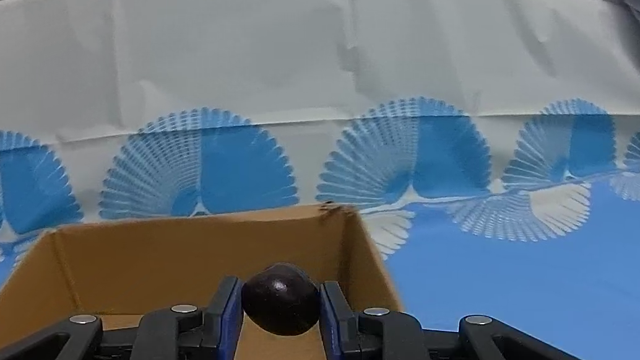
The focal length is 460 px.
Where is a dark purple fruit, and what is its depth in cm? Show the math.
Position in the image: (279, 305)
Opposite edges: (260, 272), (305, 331)
Size in pixels = sqrt((305 - 260)^2 + (331 - 272)^2) = 74 px
Actual size: about 2.2 cm
Depth = focal length * actual size / size in pixels = 460 * 2.2 / 74 = 13.7 cm
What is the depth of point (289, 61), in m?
0.613
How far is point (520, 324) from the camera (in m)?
0.395
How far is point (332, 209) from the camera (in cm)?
39.5
